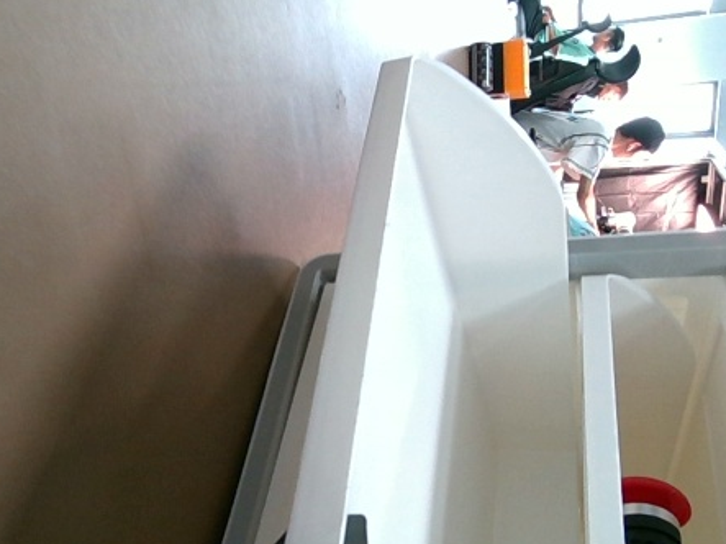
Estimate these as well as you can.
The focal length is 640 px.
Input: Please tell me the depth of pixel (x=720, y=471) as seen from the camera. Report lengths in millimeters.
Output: 297 millimeters
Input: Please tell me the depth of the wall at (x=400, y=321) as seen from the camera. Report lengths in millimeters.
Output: 252 millimeters
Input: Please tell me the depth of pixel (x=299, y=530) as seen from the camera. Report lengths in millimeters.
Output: 135 millimeters
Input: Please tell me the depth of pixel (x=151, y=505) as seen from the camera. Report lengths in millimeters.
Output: 221 millimeters
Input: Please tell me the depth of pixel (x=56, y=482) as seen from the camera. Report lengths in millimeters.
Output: 180 millimeters
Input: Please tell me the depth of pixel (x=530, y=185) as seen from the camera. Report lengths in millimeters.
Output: 276 millimeters
